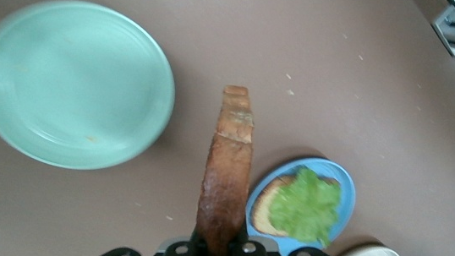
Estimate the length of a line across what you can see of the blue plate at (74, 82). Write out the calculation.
Physical size ~ 20.3 cm
Edges: (74, 1), (74, 168)
Apparent size = 168 - 1 = 167 px
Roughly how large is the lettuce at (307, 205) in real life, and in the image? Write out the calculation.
Physical size ~ 10.4 cm
Edges: (293, 236), (321, 179)
Apparent size = sqrt((321 - 293)**2 + (236 - 179)**2) = 64 px
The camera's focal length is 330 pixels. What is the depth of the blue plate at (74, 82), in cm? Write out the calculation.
Distance from the camera = focal length * physical size / apparent size = 330 * 20.3 / 167 = 40.1 cm
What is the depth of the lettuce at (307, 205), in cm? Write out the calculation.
Distance from the camera = focal length * physical size / apparent size = 330 * 10.4 / 64 = 53.6 cm
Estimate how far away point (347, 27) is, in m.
0.47
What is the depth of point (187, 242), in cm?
12.0
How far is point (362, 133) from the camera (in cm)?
54.7
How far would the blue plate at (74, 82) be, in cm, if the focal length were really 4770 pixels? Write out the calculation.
Distance from the camera = focal length * physical size / apparent size = 4770 * 20.3 / 167 = 579.8 cm
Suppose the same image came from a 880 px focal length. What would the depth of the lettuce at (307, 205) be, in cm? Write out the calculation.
Distance from the camera = focal length * physical size / apparent size = 880 * 10.4 / 64 = 143.0 cm
